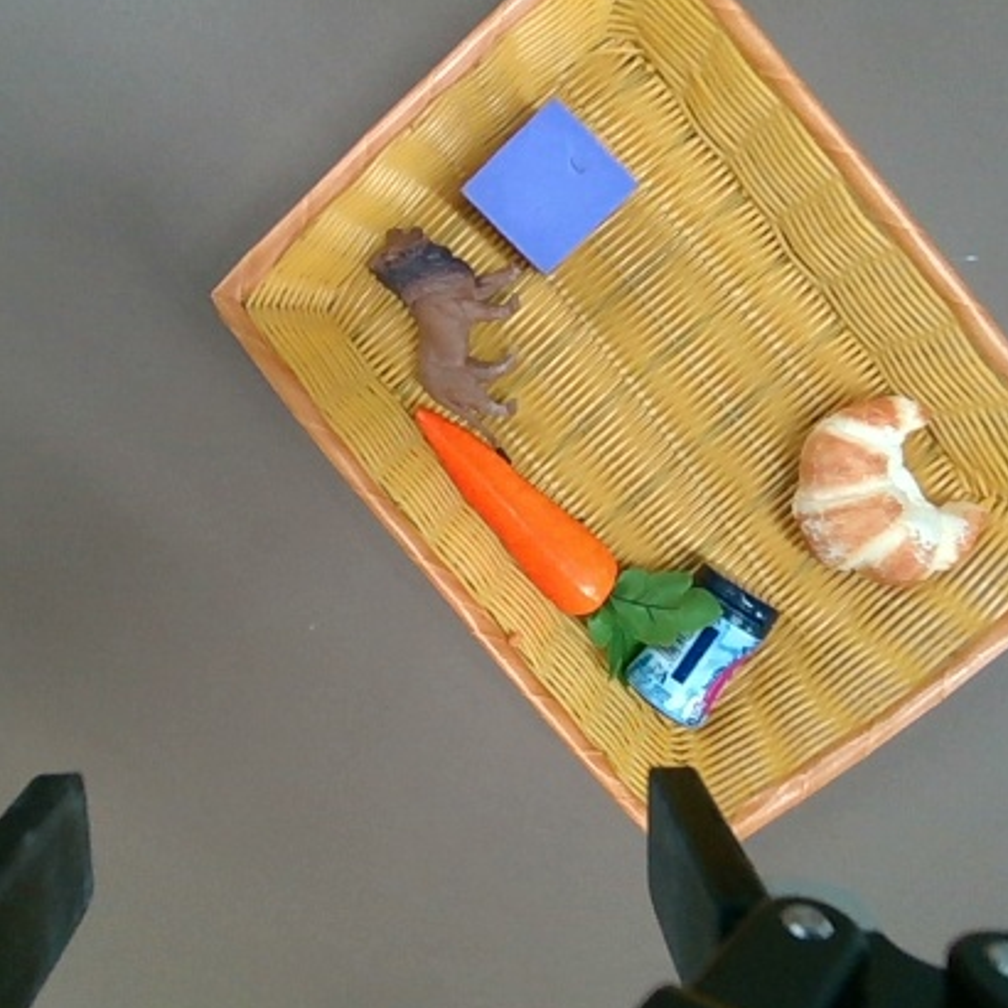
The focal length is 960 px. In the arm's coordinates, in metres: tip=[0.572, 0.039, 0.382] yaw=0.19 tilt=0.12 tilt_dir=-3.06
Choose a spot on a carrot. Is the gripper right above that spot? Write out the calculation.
Carrot: pixel (566, 561)
Spot straight below the gripper: (485, 479)
Offset right in the picture ≈ 0.044 m
Offset up in the picture ≈ -0.042 m
Picture right, in the arm's axes = (cos(yaw), sin(yaw)) = (cos(0.19), sin(0.19)) = (0.982, 0.189)
Picture up, in the arm's axes = (-sin(yaw), cos(yaw)) = (-0.189, 0.982)
Move = offset right × picture right + offset up × picture up = 0.044 × (0.982, 0.189) + (-0.042) × (-0.189, 0.982) = (0.051, -0.033) m
Goal = tip + move = (0.572, 0.039) + (0.051, -0.033) = (0.623, 0.006) m
Length of the move = √(0.051² + (-0.033)²) = 0.061 m
Lined up (within 0.02 m)? 0.061 ≥ 0.02, so no
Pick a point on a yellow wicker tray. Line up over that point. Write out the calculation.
Yellow wicker tray: pixel (763, 291)
Spot straight below the gripper: (485, 479)
Offset right in the picture ≈ 0.149 m
Offset up in the picture ≈ 0.100 m
Picture right, in the arm's axes = (cos(yaw), sin(yaw)) = (cos(0.19), sin(0.19)) = (0.982, 0.189)
Picture up, in the arm's axes = (-sin(yaw), cos(yaw)) = (-0.189, 0.982)
Move = offset right × picture right + offset up × picture up = 0.149 × (0.982, 0.189) + 0.100 × (-0.189, 0.982) = (0.127, 0.126) m
Goal = tip + move = (0.572, 0.039) + (0.127, 0.126) = (0.699, 0.165) m
Length of the move = √(0.127² + 0.126²) = 0.179 m
Already lined up (within 0.02 m)? 0.179 ≥ 0.02, so no
